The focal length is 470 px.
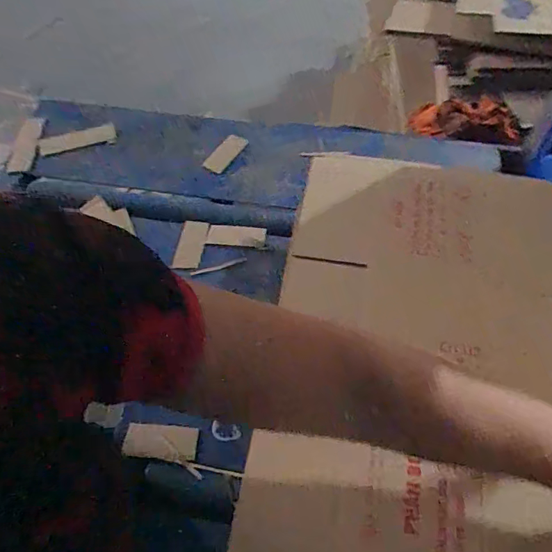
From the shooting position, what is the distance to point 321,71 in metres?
2.40

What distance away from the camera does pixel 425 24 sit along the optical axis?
4.538ft

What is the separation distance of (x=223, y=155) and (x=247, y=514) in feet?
1.77

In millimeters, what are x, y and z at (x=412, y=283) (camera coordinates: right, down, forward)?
(144, 8, 494)

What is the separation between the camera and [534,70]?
1304 millimetres

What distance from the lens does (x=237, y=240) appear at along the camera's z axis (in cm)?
68.1

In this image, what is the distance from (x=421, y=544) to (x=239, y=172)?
21.95 inches

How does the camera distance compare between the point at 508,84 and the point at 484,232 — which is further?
the point at 508,84

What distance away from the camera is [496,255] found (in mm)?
482

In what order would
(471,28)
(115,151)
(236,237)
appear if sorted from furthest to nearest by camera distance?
(471,28)
(115,151)
(236,237)

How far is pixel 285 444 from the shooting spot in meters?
0.39

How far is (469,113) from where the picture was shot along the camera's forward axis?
1.22m

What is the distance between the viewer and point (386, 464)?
14.73 inches

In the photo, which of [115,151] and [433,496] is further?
[115,151]

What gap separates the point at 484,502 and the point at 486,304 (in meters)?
0.19

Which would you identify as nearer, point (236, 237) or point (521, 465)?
point (521, 465)

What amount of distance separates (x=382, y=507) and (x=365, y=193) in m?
0.32

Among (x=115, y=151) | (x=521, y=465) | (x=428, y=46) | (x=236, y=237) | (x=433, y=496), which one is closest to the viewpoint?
(x=521, y=465)

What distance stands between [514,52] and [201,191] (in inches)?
41.50

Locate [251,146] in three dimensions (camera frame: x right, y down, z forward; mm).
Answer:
(-41, -214, 775)

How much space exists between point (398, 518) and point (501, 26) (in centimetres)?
132.1

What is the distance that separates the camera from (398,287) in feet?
1.63

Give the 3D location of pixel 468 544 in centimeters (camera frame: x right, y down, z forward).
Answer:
(14.3, 20.0, 34.9)
